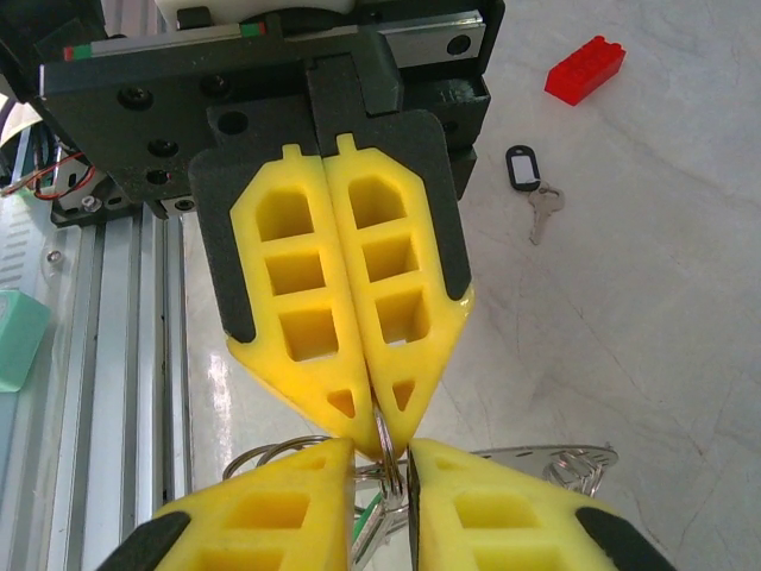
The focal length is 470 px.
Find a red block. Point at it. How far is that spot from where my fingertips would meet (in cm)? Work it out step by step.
Where the fingertips would meet: at (382, 463), depth ~ 9.3 cm
Red block: at (590, 66), depth ~ 38.5 cm
Forward = object depth - fingertip depth = 38.5 - 9.3 = 29.2 cm
Right of the fingertips ~ 17.8 cm
Down from the fingertips ~ -21.9 cm
Straight-line distance = sqrt(forward**2 + right**2 + down**2) = sqrt(29.2**2 + 17.8**2 + (-21.9)**2) = 40.6 cm
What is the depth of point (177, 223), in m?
0.365
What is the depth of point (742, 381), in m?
0.269
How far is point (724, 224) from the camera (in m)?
0.322
